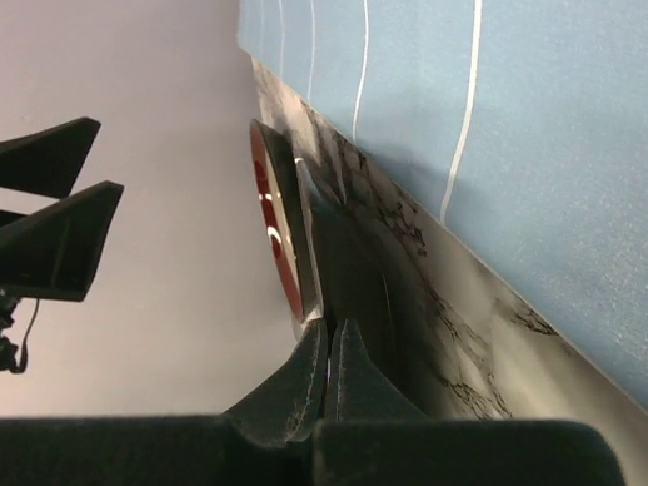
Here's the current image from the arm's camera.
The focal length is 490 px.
[request] Estimate depth: the surface at (101,289).
[reply] Roughly 678 millimetres.
[request] Which of the surface at (487,229) and the surface at (568,263) is at the greater distance from the camera?
[reply] The surface at (487,229).
[request] With the surface at (76,251) as zero, what's the depth of the surface at (239,125)?
[reply] Roughly 284 millimetres.
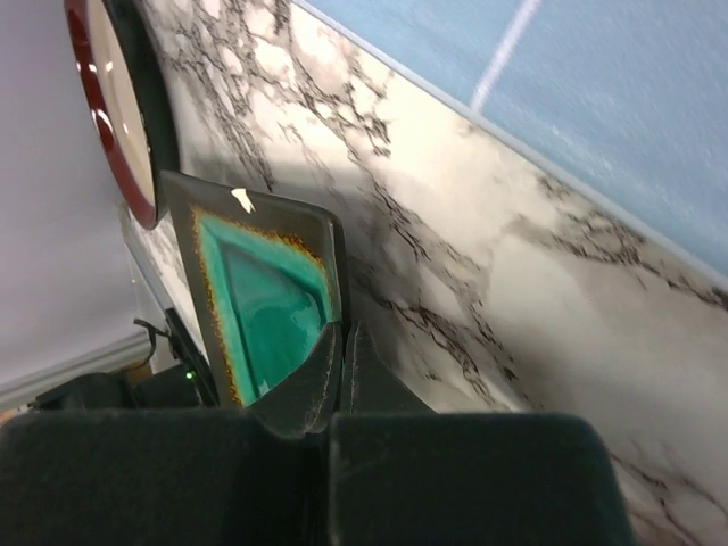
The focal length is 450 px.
[request] Estimate depth: the surface at (411,270).
[reply] Roughly 152 millimetres.
[request] Which of the surface at (666,146) and the surface at (259,296) is at the greater distance from the camera?
[reply] The surface at (259,296).
[request] With the surface at (702,468) as zero, what's the depth of the surface at (165,26)?
[reply] Roughly 169 millimetres.
